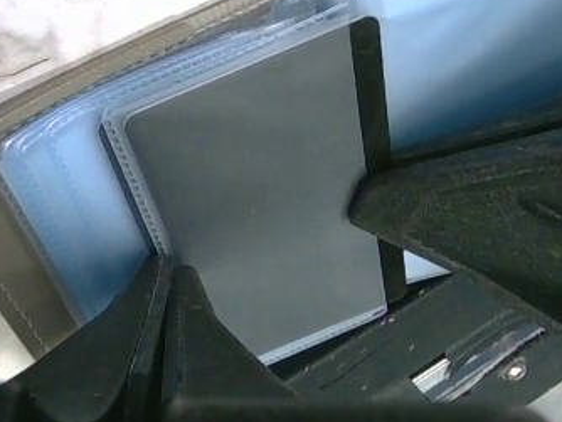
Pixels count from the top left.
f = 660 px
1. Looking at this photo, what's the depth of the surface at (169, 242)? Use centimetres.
14.2 cm
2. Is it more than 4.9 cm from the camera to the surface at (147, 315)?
yes
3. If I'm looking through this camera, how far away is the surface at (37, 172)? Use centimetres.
11.8 cm
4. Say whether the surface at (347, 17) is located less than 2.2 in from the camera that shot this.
no
